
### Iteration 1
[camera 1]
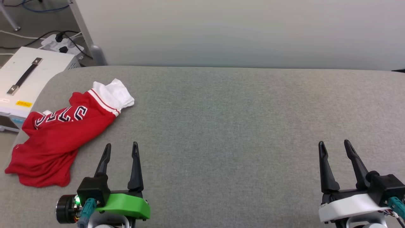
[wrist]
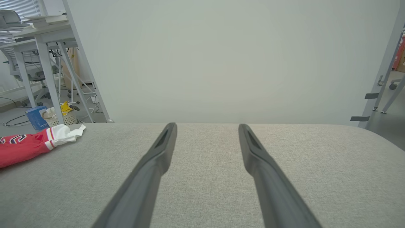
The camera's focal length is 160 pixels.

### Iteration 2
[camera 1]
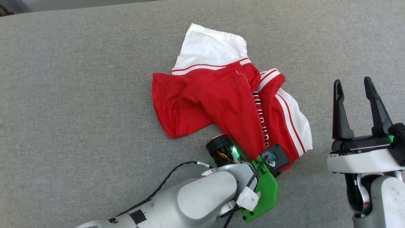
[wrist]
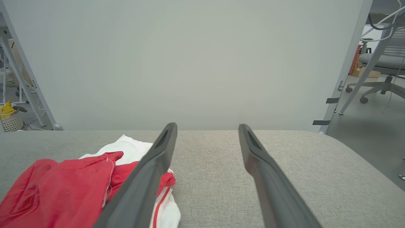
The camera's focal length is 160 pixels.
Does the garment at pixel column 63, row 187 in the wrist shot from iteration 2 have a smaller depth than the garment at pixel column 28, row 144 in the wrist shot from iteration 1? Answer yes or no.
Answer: yes
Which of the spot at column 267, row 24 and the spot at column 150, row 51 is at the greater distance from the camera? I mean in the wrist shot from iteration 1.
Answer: the spot at column 150, row 51
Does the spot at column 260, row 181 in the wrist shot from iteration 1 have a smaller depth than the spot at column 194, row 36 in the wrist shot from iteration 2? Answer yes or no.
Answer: yes
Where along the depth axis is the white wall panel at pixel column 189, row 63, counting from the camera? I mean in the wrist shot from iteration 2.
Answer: 53.8 cm
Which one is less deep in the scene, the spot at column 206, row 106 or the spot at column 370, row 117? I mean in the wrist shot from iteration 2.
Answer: the spot at column 206, row 106
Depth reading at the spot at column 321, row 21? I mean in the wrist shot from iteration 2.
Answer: 45.2 cm
